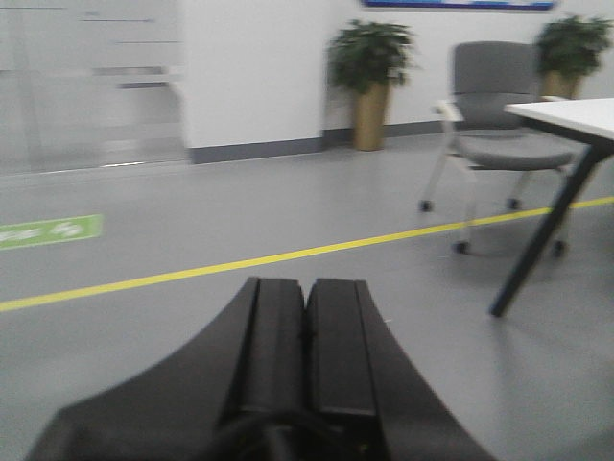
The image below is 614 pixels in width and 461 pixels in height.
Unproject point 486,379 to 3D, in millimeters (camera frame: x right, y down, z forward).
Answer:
(563, 499, 1395)

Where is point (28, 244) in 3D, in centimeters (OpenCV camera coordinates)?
(-114.6, 15.1, 205.1)

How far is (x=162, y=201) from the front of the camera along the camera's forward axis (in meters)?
2.559

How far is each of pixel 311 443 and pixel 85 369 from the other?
1.487 meters

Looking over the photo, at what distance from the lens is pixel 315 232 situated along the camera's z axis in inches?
89.40

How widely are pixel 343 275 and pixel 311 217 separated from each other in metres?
0.571

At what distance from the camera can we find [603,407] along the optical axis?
4.292 ft

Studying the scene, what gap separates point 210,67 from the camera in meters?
3.003

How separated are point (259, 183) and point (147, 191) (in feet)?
2.130

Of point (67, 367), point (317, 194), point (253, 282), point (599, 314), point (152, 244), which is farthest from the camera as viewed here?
point (317, 194)

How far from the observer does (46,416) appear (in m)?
1.232

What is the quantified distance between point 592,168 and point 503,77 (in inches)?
46.23

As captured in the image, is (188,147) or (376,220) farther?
(188,147)

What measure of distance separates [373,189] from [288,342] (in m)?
2.801

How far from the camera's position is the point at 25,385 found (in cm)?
130.5

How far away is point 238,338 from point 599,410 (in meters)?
1.563

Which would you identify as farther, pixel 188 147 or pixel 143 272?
pixel 188 147

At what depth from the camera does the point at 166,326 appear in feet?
5.139

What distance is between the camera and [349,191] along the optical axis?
9.189ft

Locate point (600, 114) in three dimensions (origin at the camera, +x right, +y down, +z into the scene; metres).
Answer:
(0.876, -0.272, 1.365)

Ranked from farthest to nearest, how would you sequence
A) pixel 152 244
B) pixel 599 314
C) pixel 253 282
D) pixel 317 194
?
pixel 317 194 > pixel 152 244 > pixel 599 314 > pixel 253 282

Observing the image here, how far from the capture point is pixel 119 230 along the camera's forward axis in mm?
2198

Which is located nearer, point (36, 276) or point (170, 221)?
point (36, 276)
